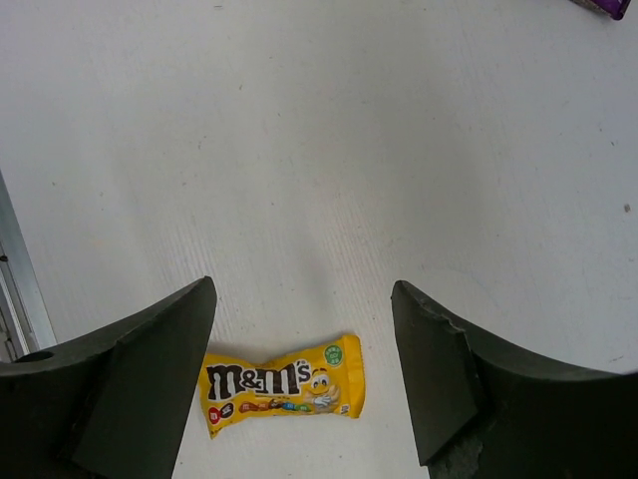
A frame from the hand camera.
estimated 3D distance, the spot at pixel (92, 88) to the spot at pixel (156, 122): 5.7 cm
the spot at pixel (91, 131) camera depth: 30.9 cm
the spot at pixel (62, 146) depth (from camera): 30.8 cm
the spot at pixel (156, 122) camera depth: 31.1 cm
